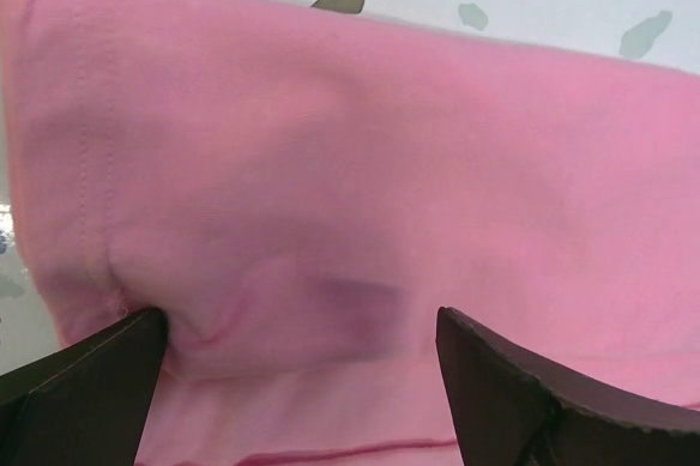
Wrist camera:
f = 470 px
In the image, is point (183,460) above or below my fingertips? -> below
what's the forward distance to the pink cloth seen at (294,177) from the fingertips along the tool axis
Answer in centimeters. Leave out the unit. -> 3.1
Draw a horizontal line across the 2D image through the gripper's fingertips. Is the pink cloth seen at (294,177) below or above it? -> above
